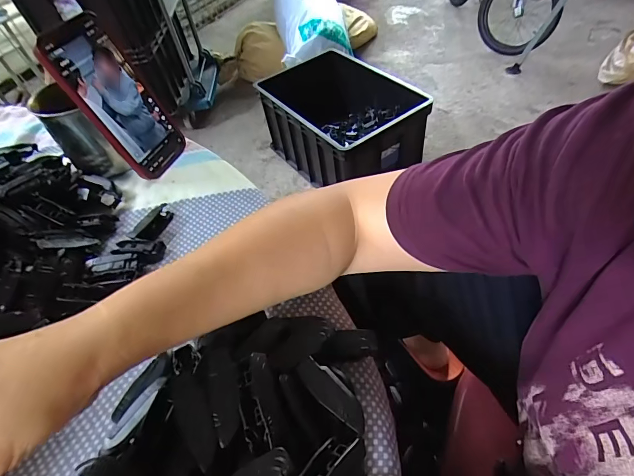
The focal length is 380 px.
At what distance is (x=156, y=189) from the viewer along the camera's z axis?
16.77 inches

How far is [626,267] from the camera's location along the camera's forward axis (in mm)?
200

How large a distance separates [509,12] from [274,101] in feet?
5.37

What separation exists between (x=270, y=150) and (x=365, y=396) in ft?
5.33

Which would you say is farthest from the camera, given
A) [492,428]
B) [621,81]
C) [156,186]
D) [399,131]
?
[621,81]

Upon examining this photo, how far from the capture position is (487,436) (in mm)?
546

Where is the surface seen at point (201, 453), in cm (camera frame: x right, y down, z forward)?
(-6.3, 11.7, 21.0)

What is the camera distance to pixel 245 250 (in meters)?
0.24

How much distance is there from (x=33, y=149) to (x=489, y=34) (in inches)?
94.86

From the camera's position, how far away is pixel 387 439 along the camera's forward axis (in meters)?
0.25

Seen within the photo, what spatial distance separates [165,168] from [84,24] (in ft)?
0.51

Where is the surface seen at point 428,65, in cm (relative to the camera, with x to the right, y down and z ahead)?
(63.1, -98.4, 213.5)

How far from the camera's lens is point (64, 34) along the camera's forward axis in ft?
1.17

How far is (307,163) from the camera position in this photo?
5.111ft

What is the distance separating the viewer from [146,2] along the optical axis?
1705 millimetres

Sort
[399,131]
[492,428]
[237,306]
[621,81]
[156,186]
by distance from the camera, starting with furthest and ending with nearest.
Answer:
[621,81]
[399,131]
[492,428]
[156,186]
[237,306]

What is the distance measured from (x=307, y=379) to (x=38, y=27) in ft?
6.59

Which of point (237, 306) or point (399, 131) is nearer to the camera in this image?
point (237, 306)

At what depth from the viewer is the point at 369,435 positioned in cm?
24.8

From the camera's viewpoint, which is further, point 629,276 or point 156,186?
point 156,186

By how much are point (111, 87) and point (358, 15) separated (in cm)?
247.8

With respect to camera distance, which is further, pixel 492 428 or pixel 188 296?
pixel 492 428

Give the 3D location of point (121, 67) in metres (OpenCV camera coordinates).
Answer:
(-0.208, -0.182, 0.405)
